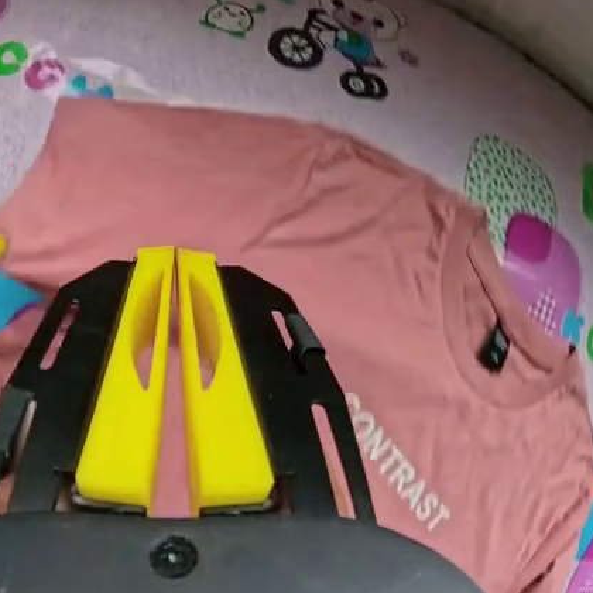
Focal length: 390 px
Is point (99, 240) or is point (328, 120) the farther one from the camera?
point (328, 120)
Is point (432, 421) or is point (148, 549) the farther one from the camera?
point (432, 421)
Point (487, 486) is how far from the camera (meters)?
0.373 m
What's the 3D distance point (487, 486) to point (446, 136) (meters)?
0.360 m
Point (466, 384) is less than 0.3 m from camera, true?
nope
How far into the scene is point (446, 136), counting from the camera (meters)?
0.406 m
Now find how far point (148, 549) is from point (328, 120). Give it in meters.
0.382 m
